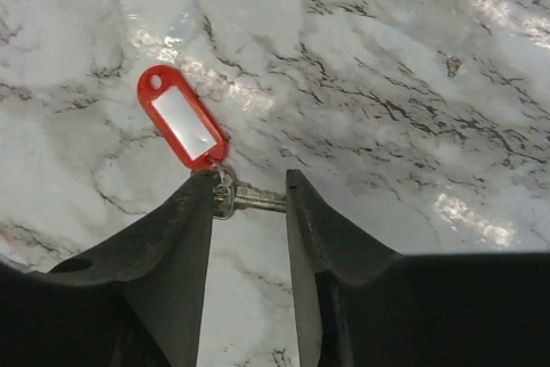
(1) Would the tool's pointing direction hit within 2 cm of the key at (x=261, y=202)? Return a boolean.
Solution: False
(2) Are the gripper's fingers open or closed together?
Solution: Open, with a gap between them
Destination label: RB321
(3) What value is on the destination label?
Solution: RB321
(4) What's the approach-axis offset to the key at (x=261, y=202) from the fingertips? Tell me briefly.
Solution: Still 1.4 cm.
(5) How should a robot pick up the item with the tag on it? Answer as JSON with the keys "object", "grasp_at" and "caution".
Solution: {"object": "key with a plastic tag", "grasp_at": "the flat plastic tag or the key's shaft", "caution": "grip firmly but gently, as the tag can swing on its ring"}
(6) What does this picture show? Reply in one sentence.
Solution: A metal key with a red plastic tag lies on a marble-patterned surface, with two dark gripper fingers reaching in from the bottom of the view.
